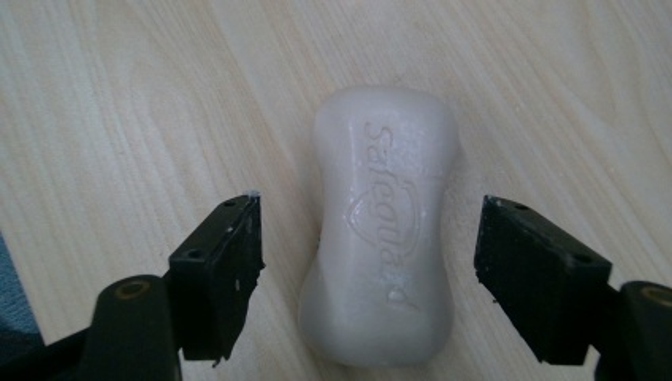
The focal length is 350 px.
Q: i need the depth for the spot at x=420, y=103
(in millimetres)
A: It's 114 millimetres away.
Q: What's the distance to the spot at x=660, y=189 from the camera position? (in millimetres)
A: 144 millimetres from the camera.
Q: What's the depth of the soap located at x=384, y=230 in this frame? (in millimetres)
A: 104 millimetres from the camera.
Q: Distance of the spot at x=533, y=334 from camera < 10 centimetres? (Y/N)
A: Y.
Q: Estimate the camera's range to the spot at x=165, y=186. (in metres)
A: Maybe 0.13 metres.
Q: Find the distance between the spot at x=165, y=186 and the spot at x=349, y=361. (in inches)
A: 4 inches
